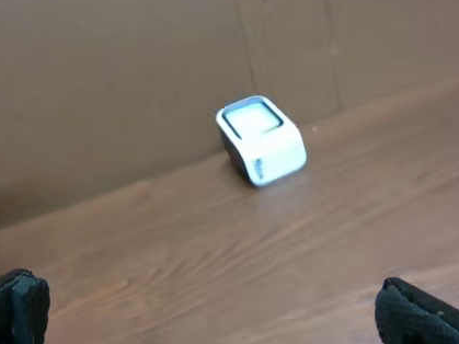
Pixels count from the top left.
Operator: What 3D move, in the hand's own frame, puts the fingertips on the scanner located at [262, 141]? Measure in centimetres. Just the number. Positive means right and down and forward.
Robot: 7.3, 11.2, 38.1
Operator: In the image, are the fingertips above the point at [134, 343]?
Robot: yes
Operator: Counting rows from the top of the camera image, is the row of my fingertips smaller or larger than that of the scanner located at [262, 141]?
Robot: larger
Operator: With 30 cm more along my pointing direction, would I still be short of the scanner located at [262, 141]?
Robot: yes
